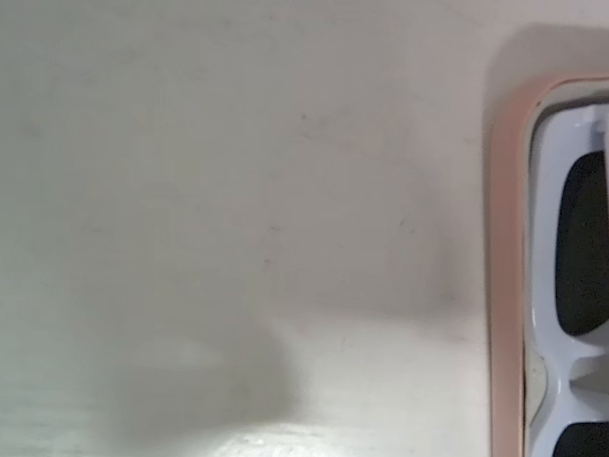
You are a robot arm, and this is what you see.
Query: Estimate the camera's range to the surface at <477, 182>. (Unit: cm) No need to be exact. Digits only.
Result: 11
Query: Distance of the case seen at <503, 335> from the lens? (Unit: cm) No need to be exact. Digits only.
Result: 12
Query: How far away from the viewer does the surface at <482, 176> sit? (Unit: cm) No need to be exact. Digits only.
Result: 11
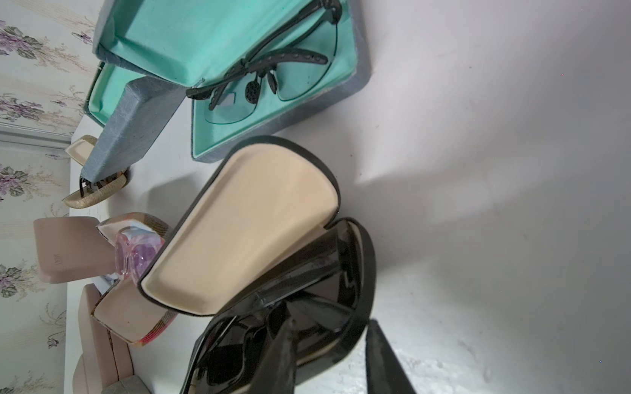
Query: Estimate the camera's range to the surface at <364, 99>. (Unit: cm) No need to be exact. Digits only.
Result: 14
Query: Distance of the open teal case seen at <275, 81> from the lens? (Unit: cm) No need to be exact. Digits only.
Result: 17
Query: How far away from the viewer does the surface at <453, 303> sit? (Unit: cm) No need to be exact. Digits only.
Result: 11
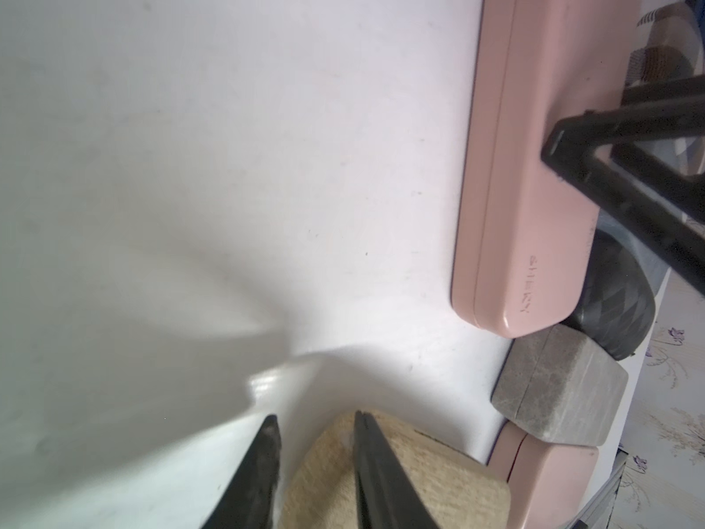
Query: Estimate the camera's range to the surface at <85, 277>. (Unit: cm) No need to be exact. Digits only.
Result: 6
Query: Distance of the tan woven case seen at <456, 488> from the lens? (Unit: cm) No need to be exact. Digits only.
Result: 13
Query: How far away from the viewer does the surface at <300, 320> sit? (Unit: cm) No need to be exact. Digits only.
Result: 10
